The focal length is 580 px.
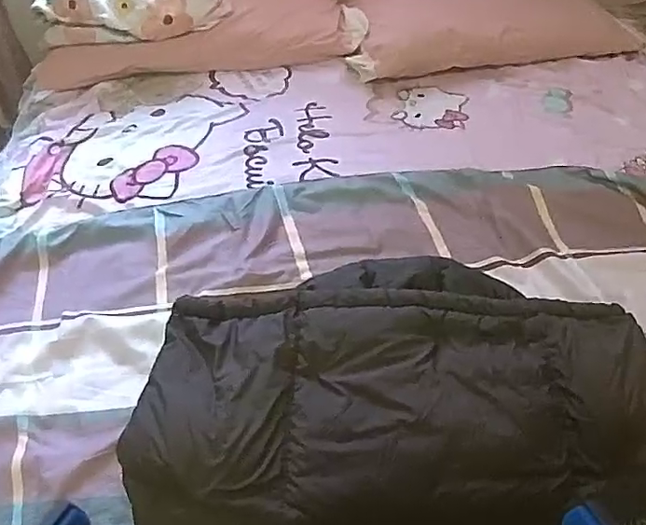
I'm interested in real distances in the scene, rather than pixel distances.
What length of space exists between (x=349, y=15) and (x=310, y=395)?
3.025 ft

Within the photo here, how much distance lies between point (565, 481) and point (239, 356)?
1.170 ft

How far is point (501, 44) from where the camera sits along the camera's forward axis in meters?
1.114

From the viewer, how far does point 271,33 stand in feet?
3.700

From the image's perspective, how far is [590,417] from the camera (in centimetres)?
52.6

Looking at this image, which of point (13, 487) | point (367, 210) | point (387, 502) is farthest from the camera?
point (367, 210)

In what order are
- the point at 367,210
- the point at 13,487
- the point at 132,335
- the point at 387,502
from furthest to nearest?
the point at 367,210 → the point at 132,335 → the point at 13,487 → the point at 387,502

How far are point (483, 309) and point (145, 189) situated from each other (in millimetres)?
582

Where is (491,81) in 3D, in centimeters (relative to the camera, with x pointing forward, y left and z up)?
(110.4, -34.1, 37.9)

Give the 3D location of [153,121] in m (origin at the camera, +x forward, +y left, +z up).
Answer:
(1.040, 0.319, 0.275)

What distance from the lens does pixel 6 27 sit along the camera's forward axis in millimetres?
1311

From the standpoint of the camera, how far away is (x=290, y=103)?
3.484ft

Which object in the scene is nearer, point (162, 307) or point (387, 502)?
point (387, 502)

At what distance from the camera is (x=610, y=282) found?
2.554 feet

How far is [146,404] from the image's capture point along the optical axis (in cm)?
56.3

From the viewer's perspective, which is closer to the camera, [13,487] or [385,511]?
[385,511]

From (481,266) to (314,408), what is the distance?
1.237 feet

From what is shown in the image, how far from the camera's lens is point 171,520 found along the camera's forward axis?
0.506 m

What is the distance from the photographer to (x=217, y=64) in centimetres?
112.9

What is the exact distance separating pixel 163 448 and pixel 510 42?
1.043 metres

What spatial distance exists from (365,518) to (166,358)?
0.276m

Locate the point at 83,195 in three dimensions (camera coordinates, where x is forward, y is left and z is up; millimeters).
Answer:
(914, 404, 124)

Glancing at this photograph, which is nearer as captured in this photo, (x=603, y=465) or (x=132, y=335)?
(x=603, y=465)
